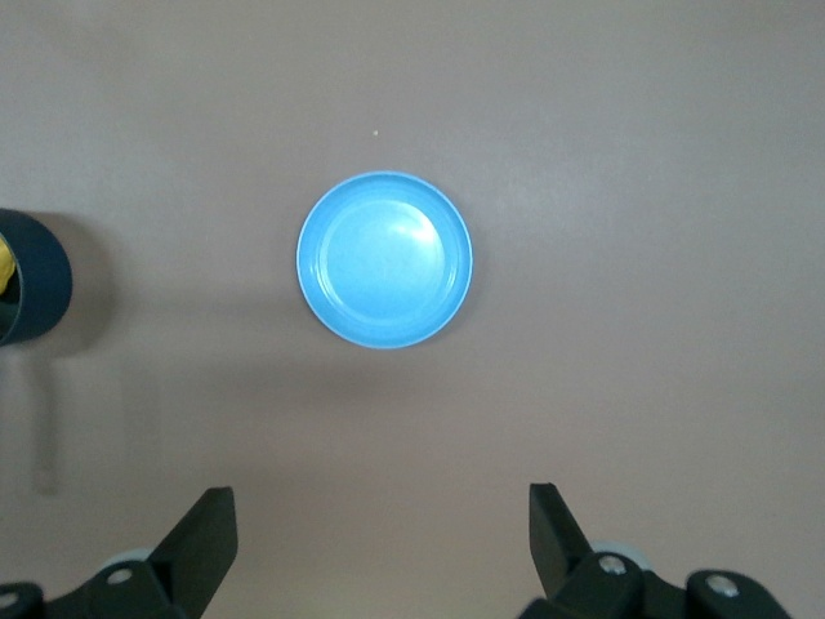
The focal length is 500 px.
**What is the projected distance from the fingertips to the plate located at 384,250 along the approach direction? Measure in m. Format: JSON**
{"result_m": 0.42}

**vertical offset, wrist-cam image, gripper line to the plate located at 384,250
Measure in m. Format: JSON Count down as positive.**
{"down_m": -0.08}

